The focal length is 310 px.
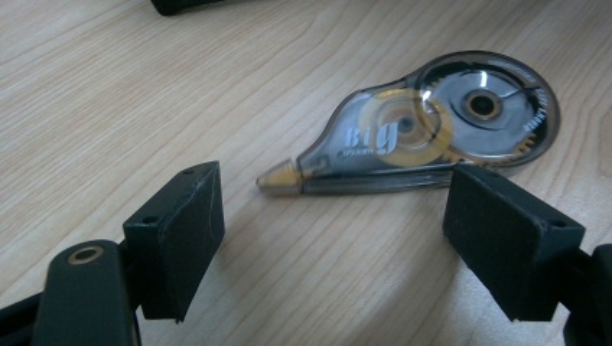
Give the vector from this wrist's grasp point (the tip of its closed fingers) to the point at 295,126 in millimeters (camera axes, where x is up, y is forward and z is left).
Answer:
(25, 9, 14)

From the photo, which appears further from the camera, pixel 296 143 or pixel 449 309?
pixel 296 143

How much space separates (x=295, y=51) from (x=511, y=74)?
0.085 meters

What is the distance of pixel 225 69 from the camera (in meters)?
0.136

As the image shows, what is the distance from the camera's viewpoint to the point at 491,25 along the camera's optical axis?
0.456ft

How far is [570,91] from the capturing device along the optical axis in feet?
0.400

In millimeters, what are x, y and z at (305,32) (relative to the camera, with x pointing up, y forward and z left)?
(64, 143, 0)

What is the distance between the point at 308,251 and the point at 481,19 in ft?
0.428

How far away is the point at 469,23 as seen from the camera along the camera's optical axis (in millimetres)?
140

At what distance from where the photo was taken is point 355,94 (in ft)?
0.382

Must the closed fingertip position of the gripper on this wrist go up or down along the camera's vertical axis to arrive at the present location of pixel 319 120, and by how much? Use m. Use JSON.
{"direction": "up", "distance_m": 0.027}

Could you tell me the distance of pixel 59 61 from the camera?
144 millimetres

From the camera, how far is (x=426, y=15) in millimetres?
144

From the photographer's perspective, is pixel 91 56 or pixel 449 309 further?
pixel 91 56

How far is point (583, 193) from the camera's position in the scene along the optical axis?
104 millimetres

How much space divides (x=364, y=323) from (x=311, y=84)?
0.091 m

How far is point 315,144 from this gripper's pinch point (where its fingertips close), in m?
0.018

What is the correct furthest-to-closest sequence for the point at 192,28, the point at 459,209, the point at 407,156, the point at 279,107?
1. the point at 192,28
2. the point at 279,107
3. the point at 407,156
4. the point at 459,209

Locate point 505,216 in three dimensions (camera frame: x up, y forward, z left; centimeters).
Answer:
(-0.9, 6.4, -4.1)

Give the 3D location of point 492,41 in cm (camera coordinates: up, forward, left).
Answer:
(5.7, 13.5, -8.2)

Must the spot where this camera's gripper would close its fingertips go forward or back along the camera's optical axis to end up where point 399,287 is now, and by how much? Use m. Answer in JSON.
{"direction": "back", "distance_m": 0.017}

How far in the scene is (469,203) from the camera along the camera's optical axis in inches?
3.02

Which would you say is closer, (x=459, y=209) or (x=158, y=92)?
(x=459, y=209)

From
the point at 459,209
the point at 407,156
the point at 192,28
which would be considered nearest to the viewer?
the point at 459,209

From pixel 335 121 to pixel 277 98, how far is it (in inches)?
1.17

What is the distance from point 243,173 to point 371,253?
5.3 centimetres

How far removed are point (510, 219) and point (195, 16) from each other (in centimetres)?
15.6
